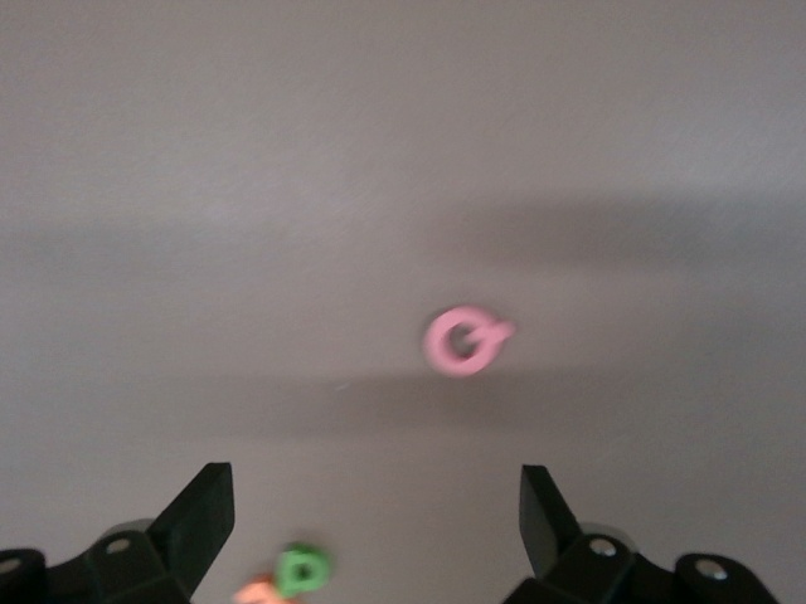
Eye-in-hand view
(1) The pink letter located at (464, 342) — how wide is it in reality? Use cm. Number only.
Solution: 3.5
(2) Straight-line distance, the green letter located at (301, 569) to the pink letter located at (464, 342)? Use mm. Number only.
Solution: 161
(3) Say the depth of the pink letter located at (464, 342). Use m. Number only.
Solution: 0.242
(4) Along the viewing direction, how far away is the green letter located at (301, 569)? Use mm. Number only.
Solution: 275
